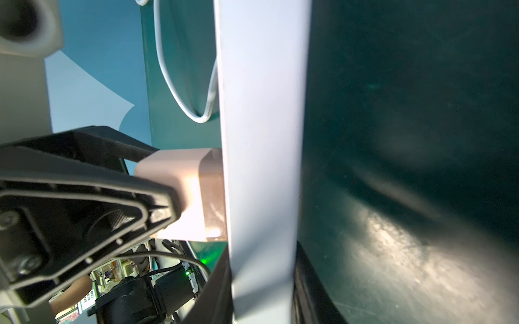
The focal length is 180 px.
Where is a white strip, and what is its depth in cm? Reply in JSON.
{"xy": [262, 29], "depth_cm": 4.8}
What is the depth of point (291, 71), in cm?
5.1
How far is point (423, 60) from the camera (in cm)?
7.2
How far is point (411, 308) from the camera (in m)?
0.09
